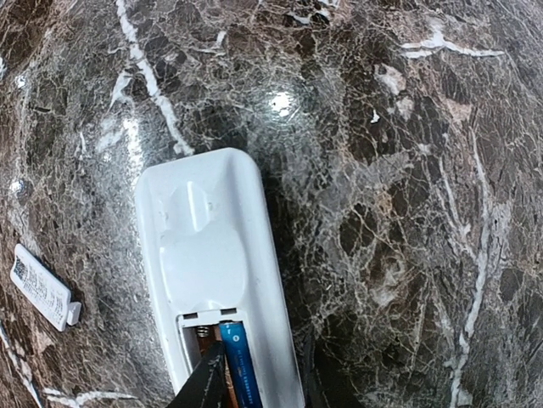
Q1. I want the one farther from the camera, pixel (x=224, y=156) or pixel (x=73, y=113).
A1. pixel (x=73, y=113)

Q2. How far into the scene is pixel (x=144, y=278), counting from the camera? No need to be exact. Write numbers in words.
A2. eleven centimetres

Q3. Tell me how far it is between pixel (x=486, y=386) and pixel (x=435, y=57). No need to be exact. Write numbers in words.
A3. sixteen centimetres

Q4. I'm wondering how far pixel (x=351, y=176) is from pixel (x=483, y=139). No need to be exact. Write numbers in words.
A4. seven centimetres

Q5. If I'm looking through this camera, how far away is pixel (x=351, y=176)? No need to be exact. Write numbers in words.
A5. eleven centimetres

